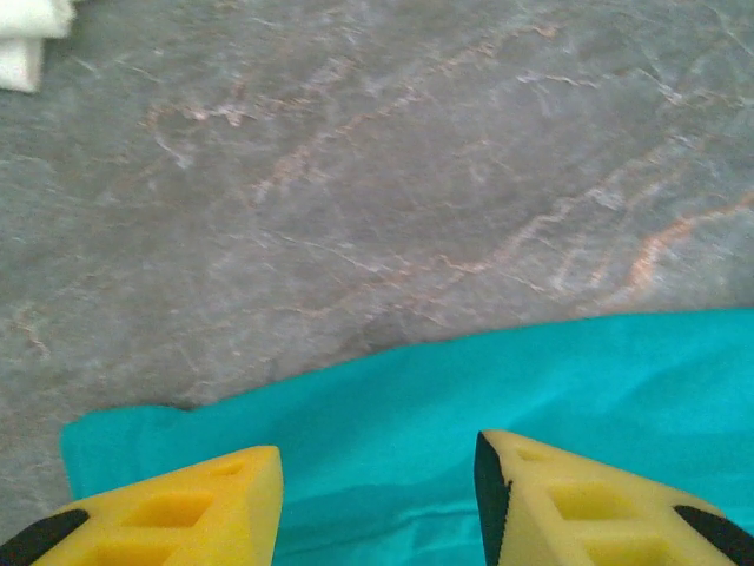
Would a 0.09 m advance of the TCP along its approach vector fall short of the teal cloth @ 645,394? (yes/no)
No
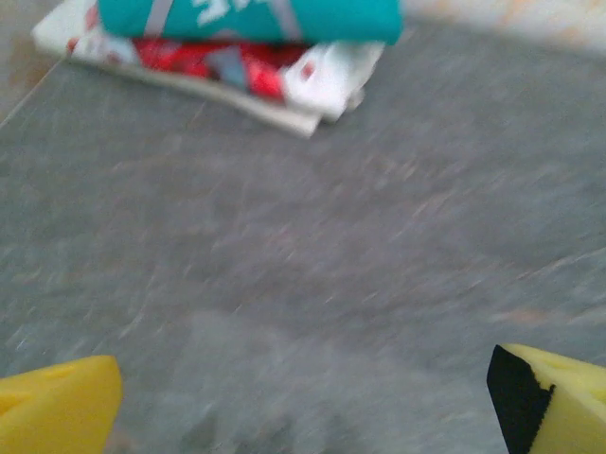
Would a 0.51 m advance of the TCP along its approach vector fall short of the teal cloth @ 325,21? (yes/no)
No
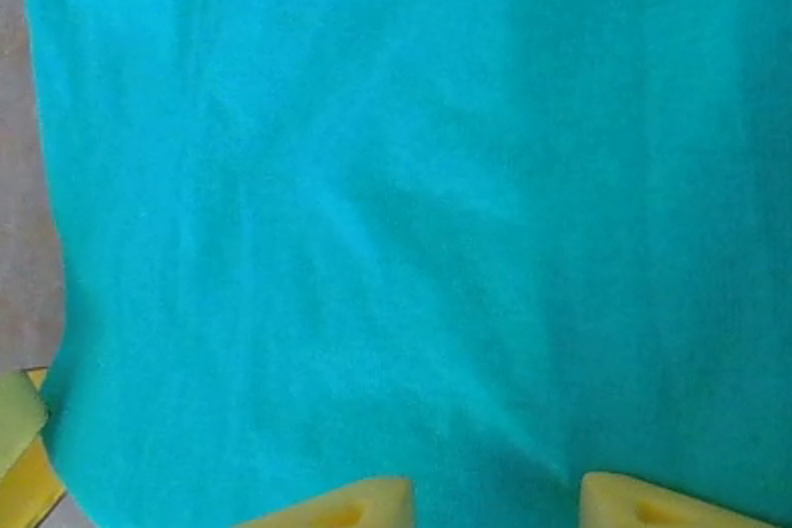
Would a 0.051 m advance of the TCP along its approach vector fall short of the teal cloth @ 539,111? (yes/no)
No
